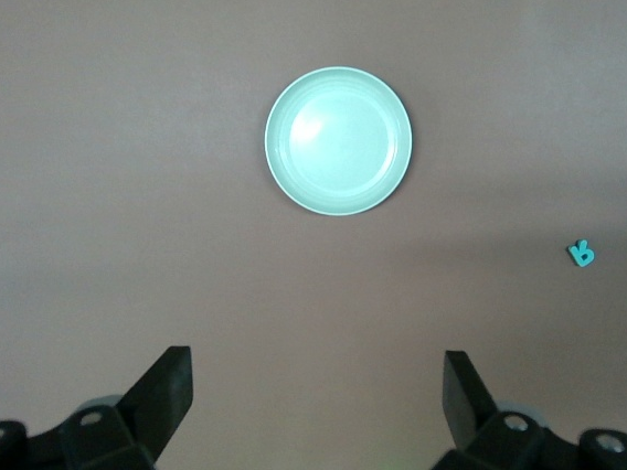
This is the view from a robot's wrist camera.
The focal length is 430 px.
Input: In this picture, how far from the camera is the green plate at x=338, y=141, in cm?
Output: about 60.0 cm
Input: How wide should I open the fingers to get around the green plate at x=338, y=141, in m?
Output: about 0.202 m
